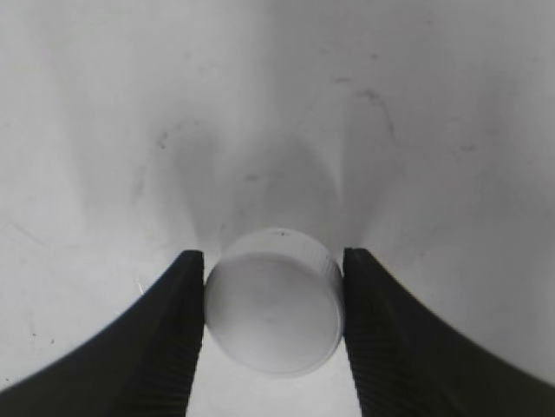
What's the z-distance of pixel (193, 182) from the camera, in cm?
Pixel (193, 182) sits about 12.5 cm away.
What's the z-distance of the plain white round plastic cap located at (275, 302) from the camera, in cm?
The plain white round plastic cap located at (275, 302) sits about 11.3 cm away.
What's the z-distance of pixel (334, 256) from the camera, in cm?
Pixel (334, 256) sits about 12.7 cm away.
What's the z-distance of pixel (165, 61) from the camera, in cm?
Pixel (165, 61) sits about 11.6 cm away.
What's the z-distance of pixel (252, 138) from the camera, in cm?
Pixel (252, 138) sits about 11.9 cm away.
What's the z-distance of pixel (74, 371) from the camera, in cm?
Pixel (74, 371) sits about 6.6 cm away.
